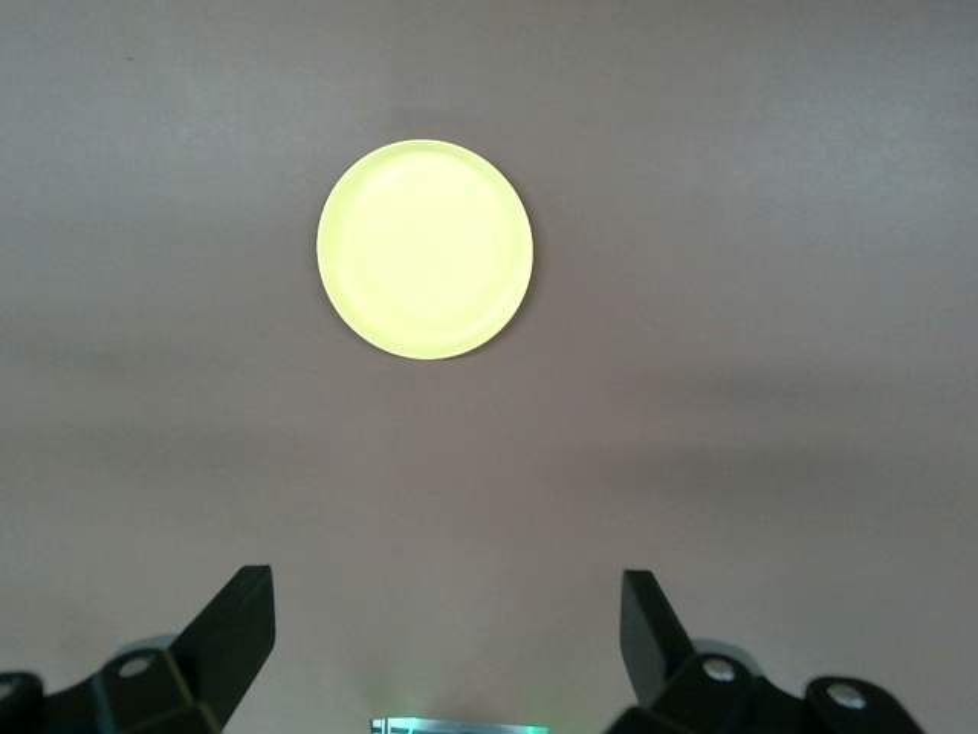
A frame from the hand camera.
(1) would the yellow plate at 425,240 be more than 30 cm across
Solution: nope
